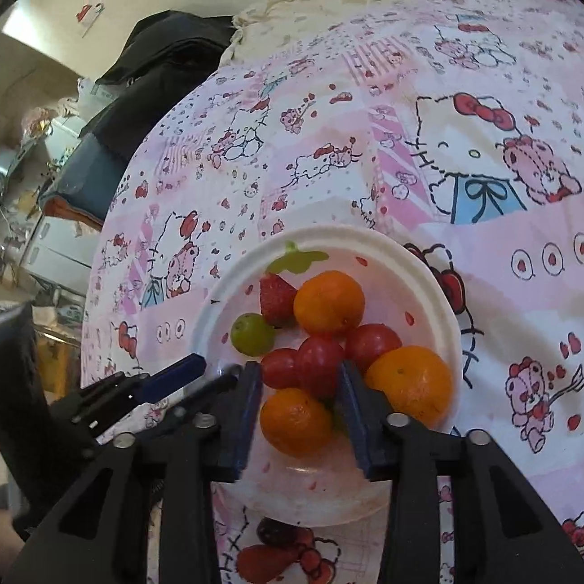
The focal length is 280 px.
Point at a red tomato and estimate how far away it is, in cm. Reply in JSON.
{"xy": [321, 356], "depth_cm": 14.8}
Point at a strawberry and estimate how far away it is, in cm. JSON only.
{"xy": [276, 293], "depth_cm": 18.8}
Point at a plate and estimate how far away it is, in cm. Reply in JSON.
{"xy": [324, 489], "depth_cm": 13.9}
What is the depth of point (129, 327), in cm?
28.8
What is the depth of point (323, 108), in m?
0.254
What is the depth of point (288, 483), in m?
0.153
